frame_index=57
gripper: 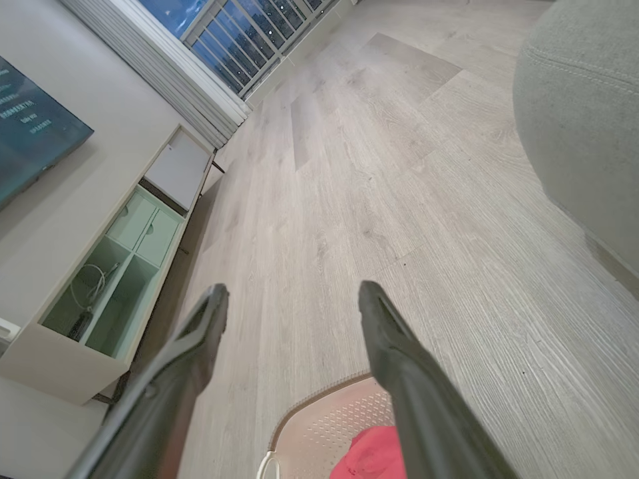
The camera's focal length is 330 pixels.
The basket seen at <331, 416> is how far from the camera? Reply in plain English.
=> It's 21.9 inches away.
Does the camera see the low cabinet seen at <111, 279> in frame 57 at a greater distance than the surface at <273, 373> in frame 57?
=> yep
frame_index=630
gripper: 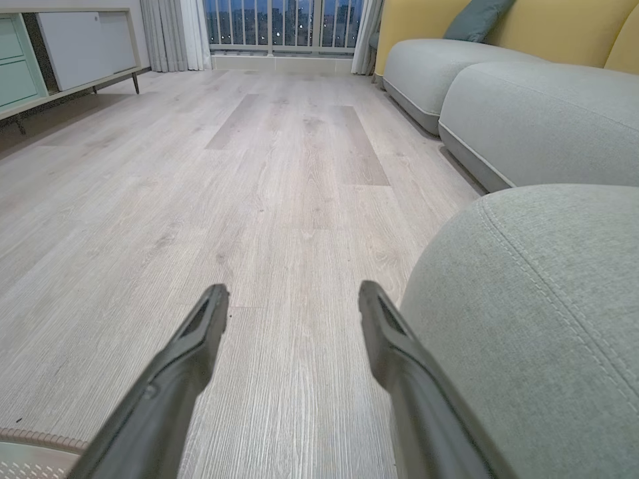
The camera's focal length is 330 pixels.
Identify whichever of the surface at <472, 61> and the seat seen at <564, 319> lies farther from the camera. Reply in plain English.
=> The surface at <472, 61>.
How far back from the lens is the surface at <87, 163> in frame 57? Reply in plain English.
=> Looks like 77.5 inches.
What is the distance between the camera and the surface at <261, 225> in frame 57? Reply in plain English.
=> Depth: 61.0 inches.
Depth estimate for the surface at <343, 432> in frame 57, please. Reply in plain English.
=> 22.6 inches.
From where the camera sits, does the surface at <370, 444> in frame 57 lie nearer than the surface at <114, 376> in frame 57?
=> yep
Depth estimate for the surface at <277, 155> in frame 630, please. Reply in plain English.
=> The depth is 55.1 inches.
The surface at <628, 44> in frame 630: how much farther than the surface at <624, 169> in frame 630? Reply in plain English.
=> By about 25.9 inches.
